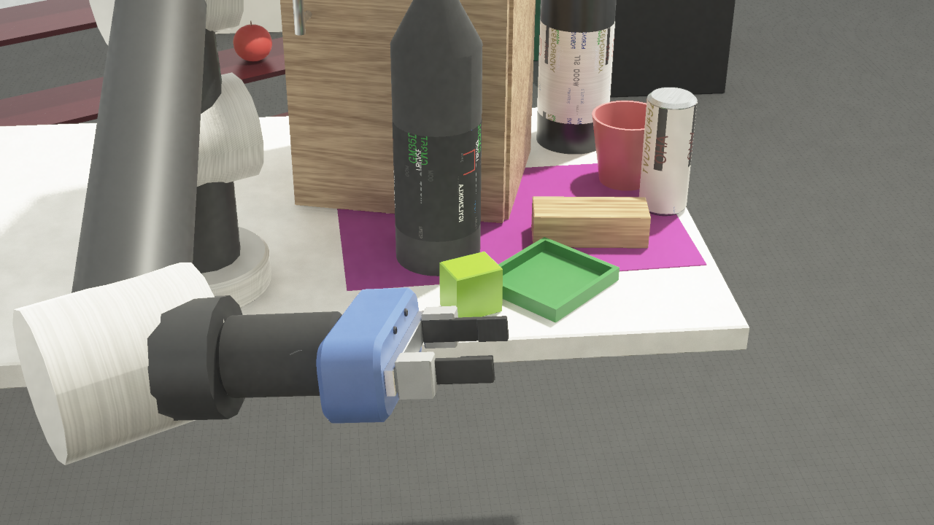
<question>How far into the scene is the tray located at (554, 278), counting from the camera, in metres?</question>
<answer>The camera is 1.28 m from the tray located at (554, 278).</answer>
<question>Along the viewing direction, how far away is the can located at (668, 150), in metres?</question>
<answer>Somewhere near 1.36 m.</answer>
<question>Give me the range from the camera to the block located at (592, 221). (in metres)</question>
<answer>I'd say 1.32 m.</answer>
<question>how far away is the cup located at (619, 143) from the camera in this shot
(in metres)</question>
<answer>Close to 1.41 m.</answer>
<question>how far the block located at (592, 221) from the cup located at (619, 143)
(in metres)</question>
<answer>~0.14 m</answer>
